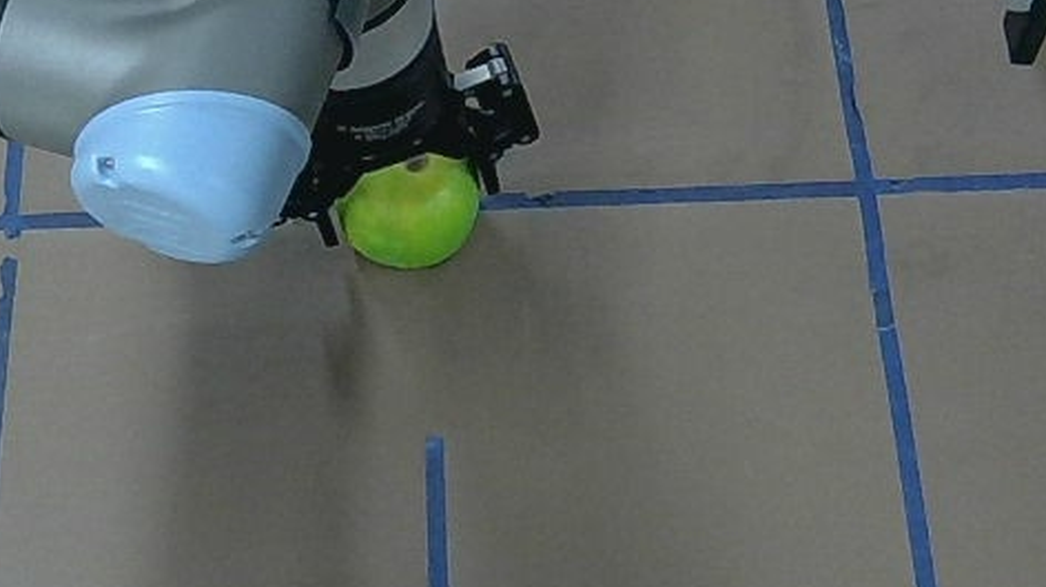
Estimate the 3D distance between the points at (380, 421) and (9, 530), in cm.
20.4
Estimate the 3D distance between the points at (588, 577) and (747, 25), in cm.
34.4
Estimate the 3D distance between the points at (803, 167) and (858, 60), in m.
0.080
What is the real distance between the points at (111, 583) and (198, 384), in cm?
11.5
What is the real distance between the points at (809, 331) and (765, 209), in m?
0.075
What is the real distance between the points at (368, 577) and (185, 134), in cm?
34.6
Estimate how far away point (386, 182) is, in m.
0.813
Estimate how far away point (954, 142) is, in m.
0.879
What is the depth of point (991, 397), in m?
0.822
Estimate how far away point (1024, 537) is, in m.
0.789
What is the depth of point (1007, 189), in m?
0.867
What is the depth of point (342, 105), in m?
0.693
